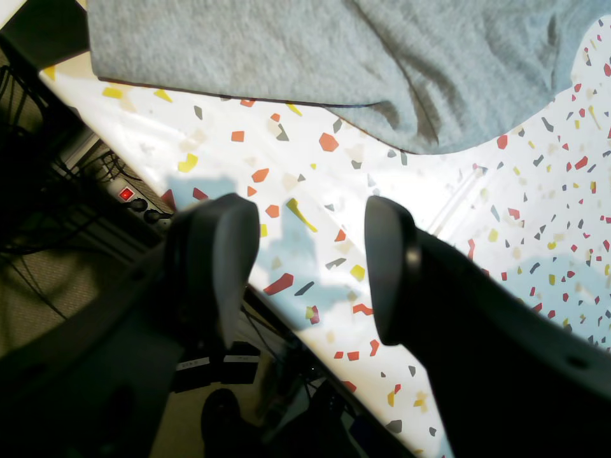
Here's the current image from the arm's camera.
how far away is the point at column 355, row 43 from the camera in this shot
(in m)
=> 0.244 m
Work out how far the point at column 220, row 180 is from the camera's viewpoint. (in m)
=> 0.220 m
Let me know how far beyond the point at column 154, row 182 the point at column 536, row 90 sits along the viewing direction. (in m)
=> 0.111 m
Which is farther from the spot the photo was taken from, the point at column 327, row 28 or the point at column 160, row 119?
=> The point at column 327, row 28
